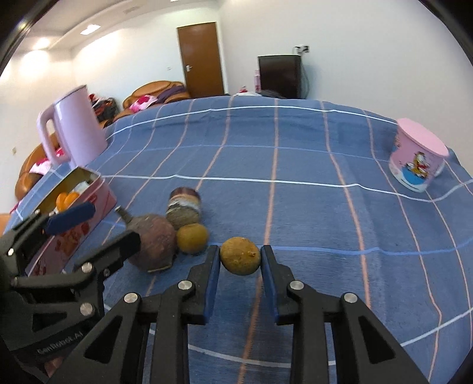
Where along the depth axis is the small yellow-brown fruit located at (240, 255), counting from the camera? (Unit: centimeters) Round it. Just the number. 11
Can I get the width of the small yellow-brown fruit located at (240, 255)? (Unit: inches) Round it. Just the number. 1
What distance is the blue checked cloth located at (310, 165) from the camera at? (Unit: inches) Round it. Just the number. 9
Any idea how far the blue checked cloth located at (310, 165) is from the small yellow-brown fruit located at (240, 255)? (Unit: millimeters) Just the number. 180
